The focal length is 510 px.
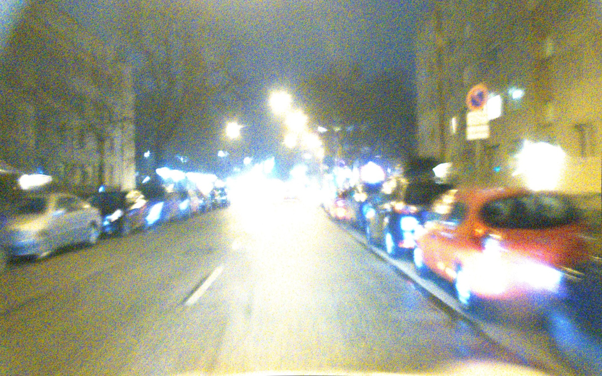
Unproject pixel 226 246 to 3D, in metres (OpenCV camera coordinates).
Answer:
(-2.02, 1.50, 12.85)

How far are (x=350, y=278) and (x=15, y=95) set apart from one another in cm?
3447

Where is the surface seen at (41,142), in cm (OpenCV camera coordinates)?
(-1967, -299, 3773)

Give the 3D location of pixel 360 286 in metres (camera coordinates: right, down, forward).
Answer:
(0.85, 1.51, 7.86)

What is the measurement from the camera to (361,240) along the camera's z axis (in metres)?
14.5

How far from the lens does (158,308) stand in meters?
6.50

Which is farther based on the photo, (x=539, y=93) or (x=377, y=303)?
(x=539, y=93)

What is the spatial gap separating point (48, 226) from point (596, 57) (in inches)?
702

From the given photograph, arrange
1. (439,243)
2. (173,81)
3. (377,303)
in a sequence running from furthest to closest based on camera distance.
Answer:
1. (173,81)
2. (439,243)
3. (377,303)

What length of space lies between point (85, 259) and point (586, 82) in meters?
17.5

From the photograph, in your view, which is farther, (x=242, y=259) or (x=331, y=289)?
(x=242, y=259)

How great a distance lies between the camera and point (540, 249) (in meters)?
5.11

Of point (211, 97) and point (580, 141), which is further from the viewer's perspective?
point (211, 97)

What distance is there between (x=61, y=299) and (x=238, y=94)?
1260 inches

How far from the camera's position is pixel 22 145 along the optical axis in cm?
3539

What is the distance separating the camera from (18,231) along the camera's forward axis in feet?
33.6

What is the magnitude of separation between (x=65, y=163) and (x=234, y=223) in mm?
27778

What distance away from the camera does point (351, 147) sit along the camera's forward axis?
33187 millimetres

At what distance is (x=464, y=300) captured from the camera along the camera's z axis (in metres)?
6.18

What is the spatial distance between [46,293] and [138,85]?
20430mm

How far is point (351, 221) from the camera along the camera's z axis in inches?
843

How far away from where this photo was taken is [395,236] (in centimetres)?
1049

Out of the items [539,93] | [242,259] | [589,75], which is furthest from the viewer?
[539,93]
